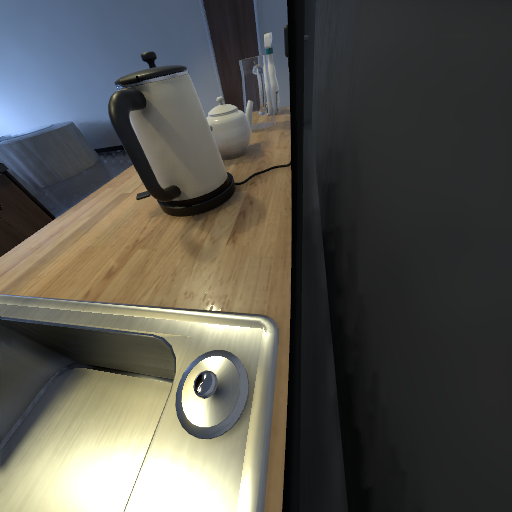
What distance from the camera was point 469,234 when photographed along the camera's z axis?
0.19 metres

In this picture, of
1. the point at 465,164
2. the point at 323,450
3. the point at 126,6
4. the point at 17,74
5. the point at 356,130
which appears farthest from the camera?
the point at 17,74

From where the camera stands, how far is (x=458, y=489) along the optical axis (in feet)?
0.67

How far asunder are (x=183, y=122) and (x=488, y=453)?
531 mm

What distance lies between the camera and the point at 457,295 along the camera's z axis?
208 millimetres

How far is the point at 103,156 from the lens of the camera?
4.86 meters

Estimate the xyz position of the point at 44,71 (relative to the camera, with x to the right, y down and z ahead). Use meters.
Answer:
(-4.388, -3.828, 4.114)

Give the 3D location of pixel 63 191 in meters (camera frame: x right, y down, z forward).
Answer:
(-3.381, -1.133, 3.483)

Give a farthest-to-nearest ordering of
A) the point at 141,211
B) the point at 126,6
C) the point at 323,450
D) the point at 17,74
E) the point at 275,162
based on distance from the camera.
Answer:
1. the point at 17,74
2. the point at 126,6
3. the point at 323,450
4. the point at 275,162
5. the point at 141,211

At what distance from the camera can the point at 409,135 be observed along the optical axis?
30.5 cm

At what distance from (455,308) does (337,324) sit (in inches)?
29.78

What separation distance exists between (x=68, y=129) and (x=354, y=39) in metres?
5.59

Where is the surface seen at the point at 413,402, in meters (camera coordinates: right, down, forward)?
(0.228, 0.212, 0.288)

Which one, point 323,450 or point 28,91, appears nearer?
point 323,450

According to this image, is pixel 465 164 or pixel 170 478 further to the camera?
pixel 465 164

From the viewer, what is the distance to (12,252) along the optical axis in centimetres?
42.6

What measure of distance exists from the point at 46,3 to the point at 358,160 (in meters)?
6.27

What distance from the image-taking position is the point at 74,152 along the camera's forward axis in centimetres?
407.5

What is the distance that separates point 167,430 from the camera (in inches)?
6.60

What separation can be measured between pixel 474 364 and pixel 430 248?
0.13 m

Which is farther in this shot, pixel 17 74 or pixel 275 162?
pixel 17 74

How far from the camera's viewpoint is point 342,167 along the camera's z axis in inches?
32.44

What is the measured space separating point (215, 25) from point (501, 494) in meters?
5.11
